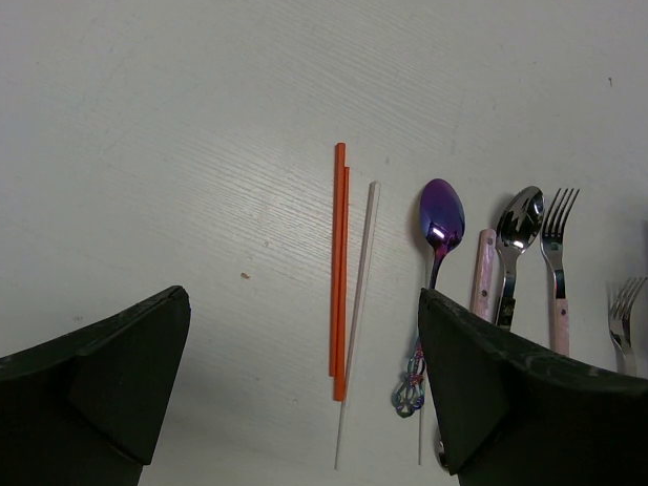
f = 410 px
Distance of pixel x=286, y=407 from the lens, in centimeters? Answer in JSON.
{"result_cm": 31.5}

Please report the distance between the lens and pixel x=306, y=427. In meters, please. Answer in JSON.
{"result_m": 0.318}

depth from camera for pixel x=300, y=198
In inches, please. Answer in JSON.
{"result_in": 13.0}

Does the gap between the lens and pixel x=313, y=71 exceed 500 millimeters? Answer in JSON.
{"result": false}

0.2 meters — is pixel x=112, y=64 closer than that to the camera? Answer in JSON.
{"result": false}

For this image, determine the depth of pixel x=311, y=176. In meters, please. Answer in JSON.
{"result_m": 0.335}

